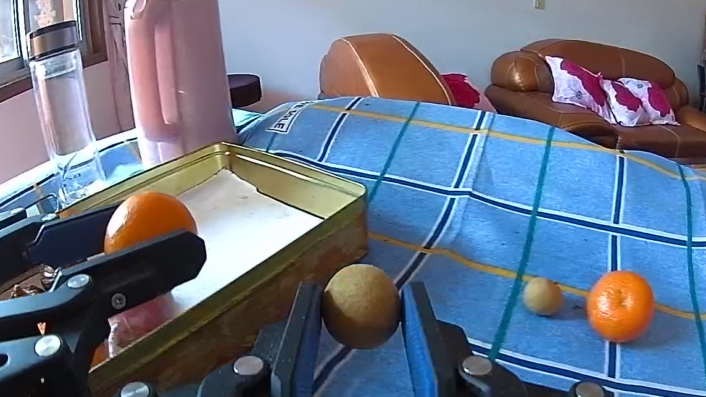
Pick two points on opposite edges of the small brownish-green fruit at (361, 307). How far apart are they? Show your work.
Physical span ≈ 2.7 cm
Edge pixels: (361, 264), (361, 348)
Span in the image = 348 - 264 = 84 px
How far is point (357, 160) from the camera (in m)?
0.40
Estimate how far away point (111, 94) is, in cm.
189.3
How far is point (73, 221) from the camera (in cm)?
11.8
